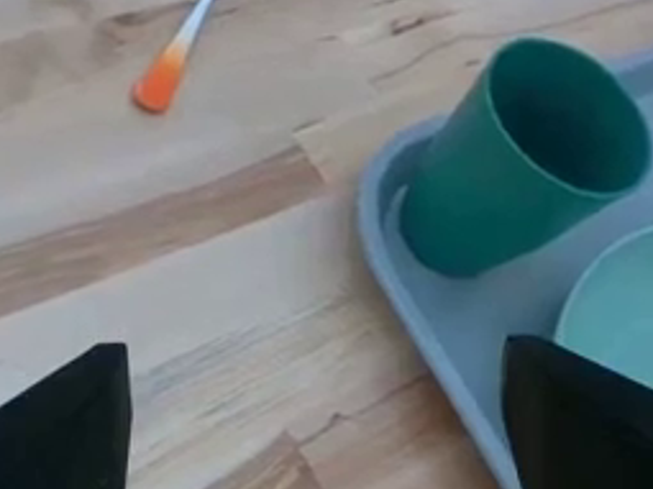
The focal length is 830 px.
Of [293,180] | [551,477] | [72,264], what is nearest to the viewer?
[551,477]

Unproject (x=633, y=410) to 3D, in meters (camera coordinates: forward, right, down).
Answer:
(0.086, 0.030, 0.016)

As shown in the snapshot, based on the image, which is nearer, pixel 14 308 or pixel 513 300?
pixel 14 308

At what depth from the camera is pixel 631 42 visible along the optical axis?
22.65 inches

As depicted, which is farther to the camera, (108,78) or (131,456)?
(108,78)

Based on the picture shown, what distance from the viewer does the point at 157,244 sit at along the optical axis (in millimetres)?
365

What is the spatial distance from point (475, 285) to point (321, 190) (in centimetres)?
8.9

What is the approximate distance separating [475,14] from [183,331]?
0.969 feet

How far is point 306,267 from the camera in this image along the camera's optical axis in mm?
390

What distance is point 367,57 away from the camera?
1.549ft

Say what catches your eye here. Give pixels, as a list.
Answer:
- cup [533, 149]

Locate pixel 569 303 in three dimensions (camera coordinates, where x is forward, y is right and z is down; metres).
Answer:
(0.393, 0.109, 0.027)

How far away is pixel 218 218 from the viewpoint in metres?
0.384

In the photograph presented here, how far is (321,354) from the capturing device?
372 mm

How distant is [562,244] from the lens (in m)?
0.458

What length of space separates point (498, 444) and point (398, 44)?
23.8 centimetres

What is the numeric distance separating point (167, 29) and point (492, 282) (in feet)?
0.692

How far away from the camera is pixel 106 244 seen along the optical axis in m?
0.355
